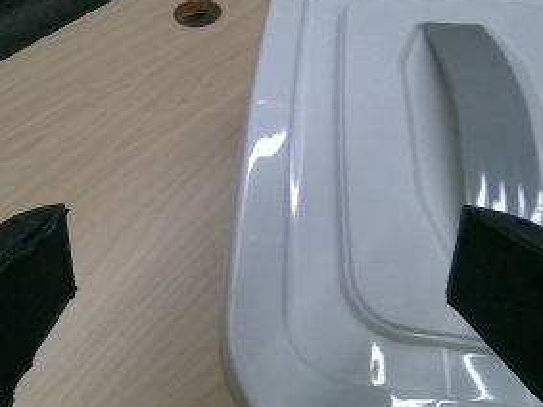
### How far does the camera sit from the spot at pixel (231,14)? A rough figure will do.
0.42 m

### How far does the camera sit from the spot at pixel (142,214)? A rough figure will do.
0.29 m

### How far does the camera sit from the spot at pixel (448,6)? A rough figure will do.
0.21 m

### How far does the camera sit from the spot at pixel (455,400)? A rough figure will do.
0.12 m

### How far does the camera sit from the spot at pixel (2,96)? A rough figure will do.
0.34 m

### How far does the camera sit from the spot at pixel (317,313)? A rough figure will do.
0.13 m

